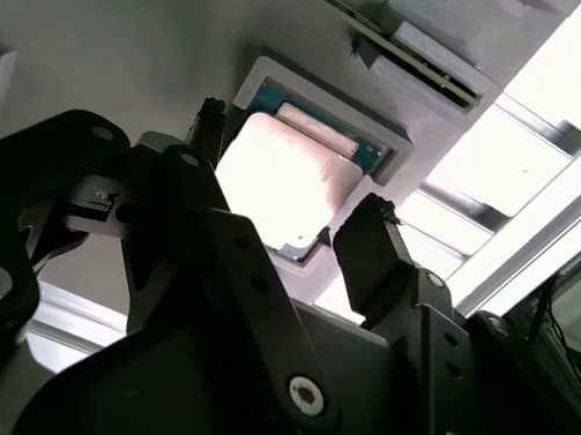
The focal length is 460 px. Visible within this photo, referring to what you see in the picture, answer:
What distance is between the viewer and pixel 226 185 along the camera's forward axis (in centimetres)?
15.1

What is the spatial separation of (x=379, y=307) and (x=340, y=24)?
0.084m

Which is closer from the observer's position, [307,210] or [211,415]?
[211,415]

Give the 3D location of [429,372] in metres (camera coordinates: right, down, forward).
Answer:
(0.024, 0.027, 0.082)

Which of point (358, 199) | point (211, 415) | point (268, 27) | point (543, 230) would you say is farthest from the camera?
point (543, 230)

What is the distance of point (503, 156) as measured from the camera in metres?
0.172

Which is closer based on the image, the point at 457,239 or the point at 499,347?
the point at 499,347

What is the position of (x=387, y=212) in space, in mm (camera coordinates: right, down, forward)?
(29, -1, 141)

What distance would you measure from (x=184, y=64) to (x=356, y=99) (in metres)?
0.057

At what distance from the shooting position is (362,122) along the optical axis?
0.144 meters

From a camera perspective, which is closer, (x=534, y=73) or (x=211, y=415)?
(x=211, y=415)

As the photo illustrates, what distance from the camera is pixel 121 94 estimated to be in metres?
0.148

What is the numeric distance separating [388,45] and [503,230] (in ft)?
0.361

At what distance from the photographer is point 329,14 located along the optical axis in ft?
0.447

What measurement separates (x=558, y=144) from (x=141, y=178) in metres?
0.149

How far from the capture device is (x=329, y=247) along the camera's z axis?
6.74 inches

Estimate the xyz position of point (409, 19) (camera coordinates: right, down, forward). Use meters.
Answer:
(0.035, -0.059, 0.137)

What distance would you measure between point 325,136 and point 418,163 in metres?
0.040

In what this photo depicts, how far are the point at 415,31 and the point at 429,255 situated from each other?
10.6cm

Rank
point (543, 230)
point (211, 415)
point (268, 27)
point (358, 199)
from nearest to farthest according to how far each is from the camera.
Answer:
point (211, 415), point (268, 27), point (358, 199), point (543, 230)

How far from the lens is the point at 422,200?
0.597 ft

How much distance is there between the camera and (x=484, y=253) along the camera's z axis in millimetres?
198

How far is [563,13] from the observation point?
0.116 metres
